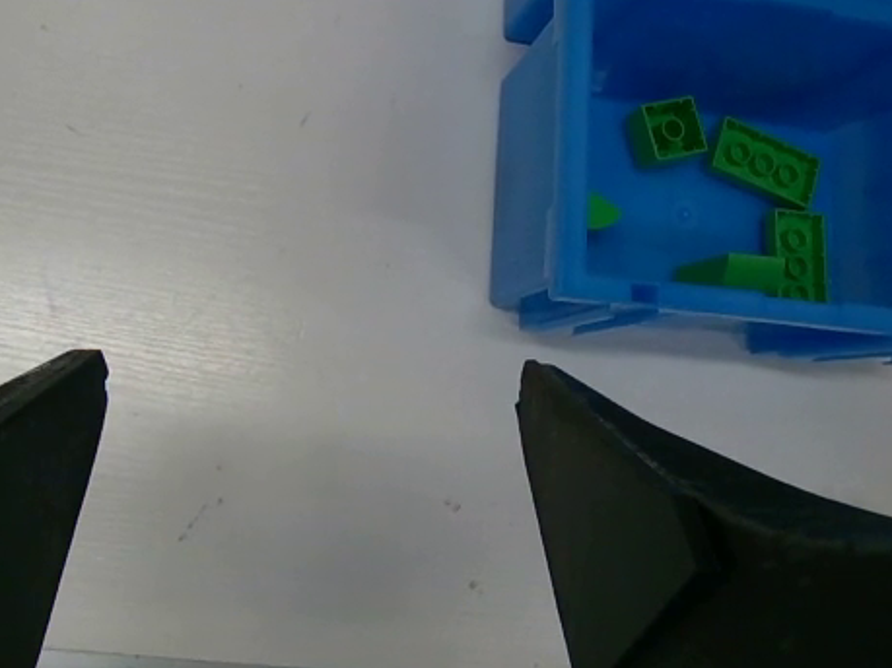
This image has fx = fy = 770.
If this image were spun half a turn, would the gripper appear left of the green lego at pixel 751,156?

No.

Which side of the photo, top or bottom, should a crop start from so that the green lego at pixel 751,156 disappears before the green brick at pixel 737,270?

Top.

Suppose two grippers wait at opposite side edges of the image. Which one, right or left, has the longer reach to the green lego at pixel 751,156?

Left.

To push the green brick at pixel 737,270 off the nearer of the photo's left and right edges, which side of it do I poke, left or right?

Left.

If I rotate the picture 90 degrees clockwise, is the gripper below or above the green brick at pixel 737,270?

Above.

